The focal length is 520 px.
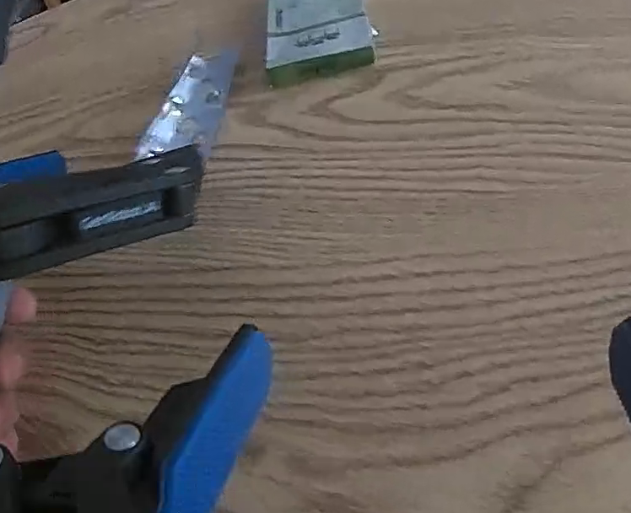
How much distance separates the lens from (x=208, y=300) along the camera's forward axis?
20.7 cm

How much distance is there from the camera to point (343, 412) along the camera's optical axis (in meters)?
0.169

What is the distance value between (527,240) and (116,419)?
0.176 m

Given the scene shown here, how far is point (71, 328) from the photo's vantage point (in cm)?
22.1

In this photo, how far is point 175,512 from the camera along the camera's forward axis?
0.240 ft

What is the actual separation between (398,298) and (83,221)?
0.369 ft

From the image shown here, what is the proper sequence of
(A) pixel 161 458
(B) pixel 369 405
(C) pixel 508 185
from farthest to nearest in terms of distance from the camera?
(C) pixel 508 185 → (B) pixel 369 405 → (A) pixel 161 458

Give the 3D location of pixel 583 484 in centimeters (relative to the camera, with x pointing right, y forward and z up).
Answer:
(7.7, 13.3, -7.3)

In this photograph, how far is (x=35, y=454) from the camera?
194 mm

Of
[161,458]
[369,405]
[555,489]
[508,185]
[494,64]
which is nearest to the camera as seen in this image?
[161,458]

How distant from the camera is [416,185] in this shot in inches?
8.11

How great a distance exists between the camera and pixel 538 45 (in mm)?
229

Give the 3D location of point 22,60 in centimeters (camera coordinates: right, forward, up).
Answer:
(-27.8, 39.2, 16.1)

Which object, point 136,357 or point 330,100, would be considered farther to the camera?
point 330,100

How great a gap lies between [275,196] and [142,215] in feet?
0.217

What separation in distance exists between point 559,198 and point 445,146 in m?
0.055

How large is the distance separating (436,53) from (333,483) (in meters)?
0.205

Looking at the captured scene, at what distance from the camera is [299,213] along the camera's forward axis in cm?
21.5

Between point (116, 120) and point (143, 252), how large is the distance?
0.352 ft

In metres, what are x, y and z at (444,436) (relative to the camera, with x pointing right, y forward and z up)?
(0.039, 0.155, -0.058)

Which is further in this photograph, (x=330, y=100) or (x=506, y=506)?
(x=330, y=100)

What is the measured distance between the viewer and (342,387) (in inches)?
6.83

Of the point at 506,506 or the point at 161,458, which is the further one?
the point at 506,506
